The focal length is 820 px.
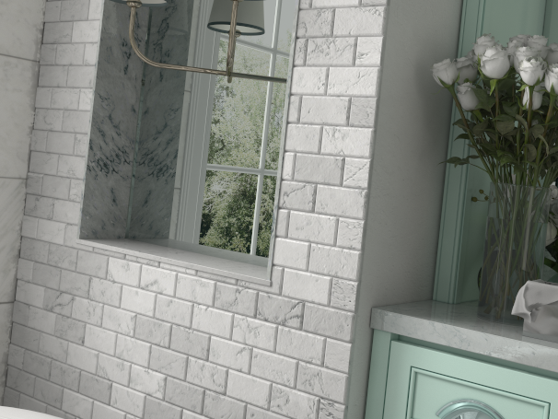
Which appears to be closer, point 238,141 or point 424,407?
point 424,407

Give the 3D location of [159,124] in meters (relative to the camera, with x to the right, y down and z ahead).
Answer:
(-0.36, -0.25, 2.41)

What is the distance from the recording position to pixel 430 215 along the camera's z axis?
2034 millimetres

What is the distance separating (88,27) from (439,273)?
121 centimetres

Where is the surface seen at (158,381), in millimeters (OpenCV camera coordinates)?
(-313, 446, 2137)

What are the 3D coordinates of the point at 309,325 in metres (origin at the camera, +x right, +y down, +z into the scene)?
(0.07, 0.26, 1.86)

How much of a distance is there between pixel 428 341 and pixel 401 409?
167 mm

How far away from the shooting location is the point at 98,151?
2.35 metres

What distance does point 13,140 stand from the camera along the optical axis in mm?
2440

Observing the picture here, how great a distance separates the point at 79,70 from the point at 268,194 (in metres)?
0.70

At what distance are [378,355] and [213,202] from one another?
2.25ft

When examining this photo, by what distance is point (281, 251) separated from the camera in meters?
1.91

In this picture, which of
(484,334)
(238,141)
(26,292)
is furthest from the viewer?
(26,292)

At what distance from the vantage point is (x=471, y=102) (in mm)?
1829

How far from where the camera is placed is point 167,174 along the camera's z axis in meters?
2.39

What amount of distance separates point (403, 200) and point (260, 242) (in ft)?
1.45

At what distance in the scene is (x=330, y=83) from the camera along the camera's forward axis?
1.84 metres

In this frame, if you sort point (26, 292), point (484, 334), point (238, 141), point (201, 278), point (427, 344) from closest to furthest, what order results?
1. point (484, 334)
2. point (427, 344)
3. point (201, 278)
4. point (238, 141)
5. point (26, 292)

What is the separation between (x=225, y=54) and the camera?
2.27 metres

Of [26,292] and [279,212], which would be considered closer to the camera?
[279,212]

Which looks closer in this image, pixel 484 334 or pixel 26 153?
pixel 484 334

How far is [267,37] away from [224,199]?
0.46 metres

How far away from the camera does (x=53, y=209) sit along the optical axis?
242 cm
